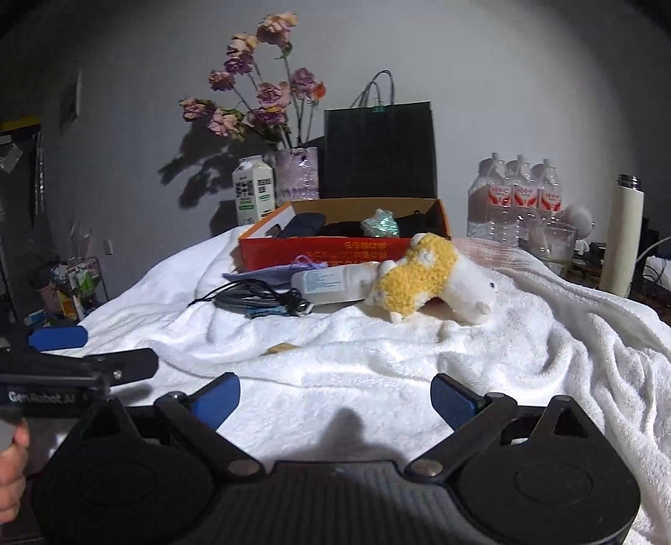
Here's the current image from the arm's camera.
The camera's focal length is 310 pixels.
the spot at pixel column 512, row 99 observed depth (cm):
52.3
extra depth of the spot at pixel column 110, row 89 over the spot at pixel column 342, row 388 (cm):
70.1
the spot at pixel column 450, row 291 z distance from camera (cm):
31.3
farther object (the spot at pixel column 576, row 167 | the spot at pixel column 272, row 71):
spot at pixel column 272, row 71
